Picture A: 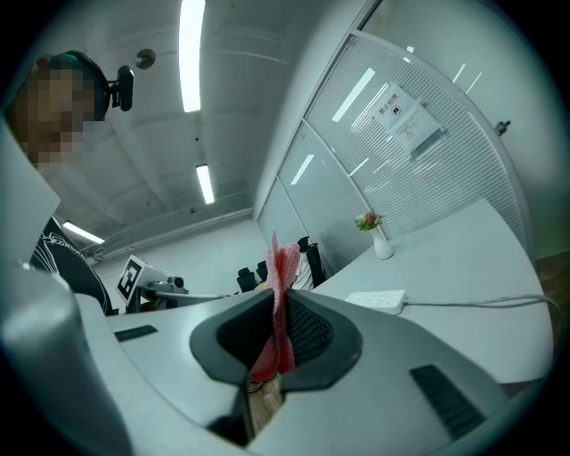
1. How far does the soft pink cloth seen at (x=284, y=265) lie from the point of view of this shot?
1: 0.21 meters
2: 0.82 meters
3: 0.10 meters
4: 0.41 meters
3: 0.10 meters
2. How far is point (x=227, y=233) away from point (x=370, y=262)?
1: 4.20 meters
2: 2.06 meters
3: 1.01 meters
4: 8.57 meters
1: 4.20 meters
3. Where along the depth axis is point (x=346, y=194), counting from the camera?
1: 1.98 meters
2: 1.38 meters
2: 1.38 meters
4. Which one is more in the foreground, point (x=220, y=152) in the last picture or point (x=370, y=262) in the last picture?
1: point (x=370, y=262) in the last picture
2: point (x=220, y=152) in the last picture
1: point (x=370, y=262) in the last picture
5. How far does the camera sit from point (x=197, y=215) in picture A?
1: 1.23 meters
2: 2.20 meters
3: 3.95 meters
3: 3.95 meters
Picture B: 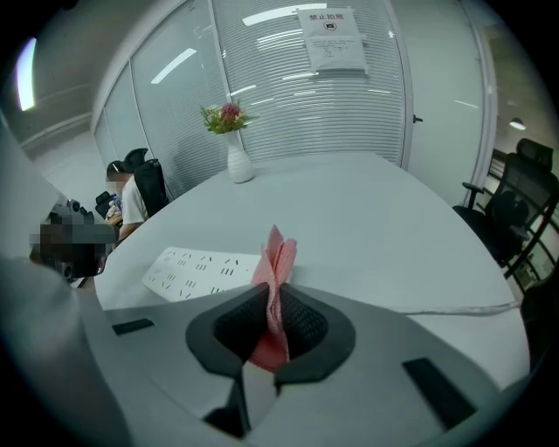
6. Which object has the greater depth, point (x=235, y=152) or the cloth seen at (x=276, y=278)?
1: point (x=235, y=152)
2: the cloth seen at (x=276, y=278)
1: point (x=235, y=152)
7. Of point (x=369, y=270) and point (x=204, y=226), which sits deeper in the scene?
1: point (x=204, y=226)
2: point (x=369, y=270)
1: point (x=204, y=226)
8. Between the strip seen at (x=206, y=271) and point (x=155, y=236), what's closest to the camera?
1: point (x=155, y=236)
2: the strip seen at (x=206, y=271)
2: the strip seen at (x=206, y=271)
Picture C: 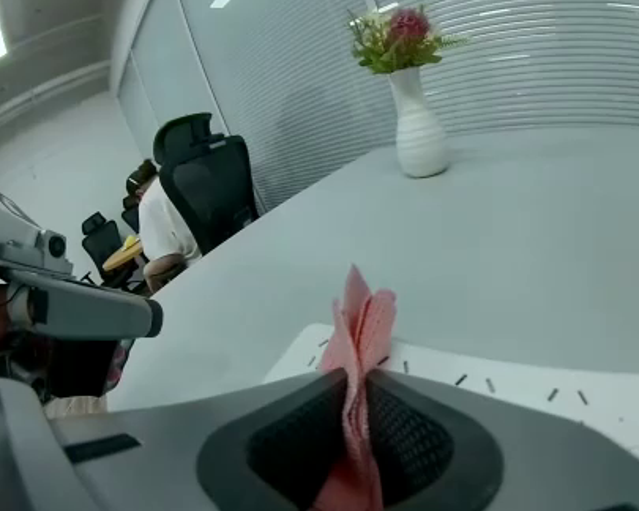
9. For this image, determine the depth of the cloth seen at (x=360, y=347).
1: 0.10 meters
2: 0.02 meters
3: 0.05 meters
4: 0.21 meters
1: 0.10 meters
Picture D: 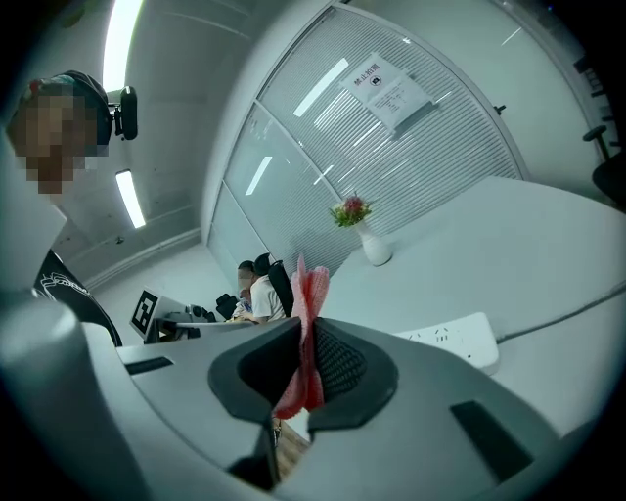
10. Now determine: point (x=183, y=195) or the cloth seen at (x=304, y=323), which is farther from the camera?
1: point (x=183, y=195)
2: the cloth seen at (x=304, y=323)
1: point (x=183, y=195)
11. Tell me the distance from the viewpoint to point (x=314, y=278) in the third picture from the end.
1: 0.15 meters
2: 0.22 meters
1: 0.15 meters
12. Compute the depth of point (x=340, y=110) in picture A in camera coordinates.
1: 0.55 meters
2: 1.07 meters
2: 1.07 meters
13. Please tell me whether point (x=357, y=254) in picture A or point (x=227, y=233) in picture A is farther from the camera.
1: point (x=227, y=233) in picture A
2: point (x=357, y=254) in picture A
1: point (x=227, y=233) in picture A
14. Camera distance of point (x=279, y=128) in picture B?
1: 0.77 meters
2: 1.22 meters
1: 0.77 meters
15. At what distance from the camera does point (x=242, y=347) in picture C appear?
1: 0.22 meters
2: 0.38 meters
1: 0.22 meters
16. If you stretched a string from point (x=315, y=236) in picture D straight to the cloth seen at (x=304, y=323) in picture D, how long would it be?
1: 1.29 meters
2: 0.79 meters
1: 1.29 meters
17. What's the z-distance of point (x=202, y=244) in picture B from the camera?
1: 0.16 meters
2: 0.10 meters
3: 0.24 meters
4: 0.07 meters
3: 0.24 meters
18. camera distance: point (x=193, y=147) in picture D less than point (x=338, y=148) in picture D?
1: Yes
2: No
2: No
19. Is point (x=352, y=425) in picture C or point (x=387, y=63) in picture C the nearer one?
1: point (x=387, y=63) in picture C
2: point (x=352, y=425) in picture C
2: point (x=352, y=425) in picture C
